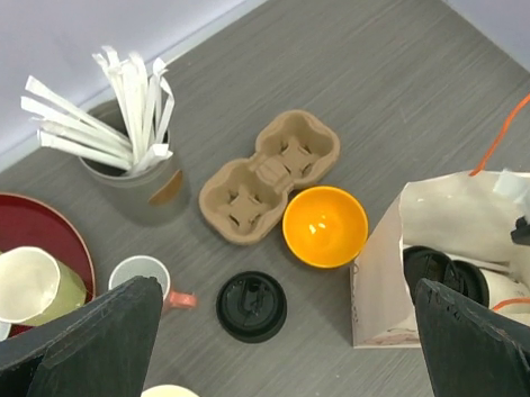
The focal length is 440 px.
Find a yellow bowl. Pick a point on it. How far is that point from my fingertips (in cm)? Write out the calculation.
Where the fingertips would meet: at (287, 286), depth ≈ 14.9 cm
Yellow bowl: at (324, 218), depth ≈ 60.9 cm
Forward = object depth - fingertip depth = 60.9 - 14.9 = 46.0 cm
Right of the fingertips ≈ 4.1 cm
Down from the fingertips ≈ -3.6 cm
Total distance = √(forward² + right² + down²) = √(46.0² + 4.1² + (-3.6)²) = 46.3 cm
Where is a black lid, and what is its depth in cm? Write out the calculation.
Position in the image: (252, 299)
Edge pixels: (252, 271), (252, 342)
Span in pixels = 342 - 271 = 71 px
Actual span ≈ 8.8 cm
Depth = focal length × actual span / span in pixels = 440 × 8.8 / 71 = 54.5 cm
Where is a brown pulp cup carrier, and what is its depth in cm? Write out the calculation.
Position in the image: (244, 198)
Edge pixels: (215, 229), (321, 123)
Span in pixels = √((321 - 215)² + (229 - 123)²) = 150 px
Actual span ≈ 21.3 cm
Depth = focal length × actual span / span in pixels = 440 × 21.3 / 150 = 62.5 cm
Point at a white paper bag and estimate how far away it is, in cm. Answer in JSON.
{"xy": [455, 215], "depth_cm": 46.5}
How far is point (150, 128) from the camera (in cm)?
50.4
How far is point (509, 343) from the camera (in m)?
0.088
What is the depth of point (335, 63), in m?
0.734
